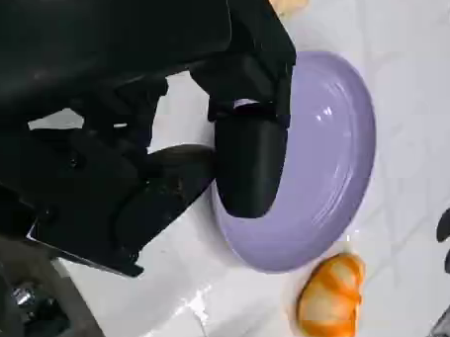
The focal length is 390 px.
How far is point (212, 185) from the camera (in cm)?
29.8
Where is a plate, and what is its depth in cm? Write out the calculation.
Location: (329, 155)
Edge pixels: (246, 262), (361, 79)
Size in pixels = sqrt((361 - 246)^2 + (262 - 79)^2) = 216 px
True size: about 19.3 cm
Depth = focal length * true size / size in pixels = 390 * 19.3 / 216 = 34.8 cm
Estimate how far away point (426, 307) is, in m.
0.62
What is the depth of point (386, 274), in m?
0.52
